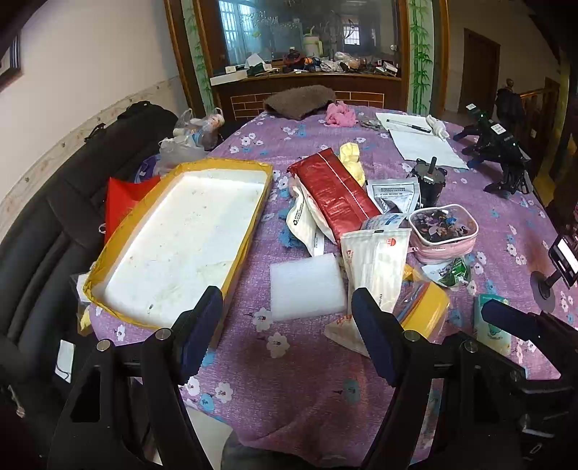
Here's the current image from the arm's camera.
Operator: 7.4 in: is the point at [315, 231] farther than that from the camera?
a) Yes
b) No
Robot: a) Yes
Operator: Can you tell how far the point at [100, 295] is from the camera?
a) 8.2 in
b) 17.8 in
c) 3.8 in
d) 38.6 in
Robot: a) 8.2 in
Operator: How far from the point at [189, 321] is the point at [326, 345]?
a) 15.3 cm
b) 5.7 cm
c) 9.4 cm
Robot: a) 15.3 cm
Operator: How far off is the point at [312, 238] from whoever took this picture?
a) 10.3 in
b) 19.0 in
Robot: a) 10.3 in
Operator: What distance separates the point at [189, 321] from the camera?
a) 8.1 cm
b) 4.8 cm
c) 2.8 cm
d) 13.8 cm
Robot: a) 8.1 cm
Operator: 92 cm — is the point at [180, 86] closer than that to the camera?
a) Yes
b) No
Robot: b) No
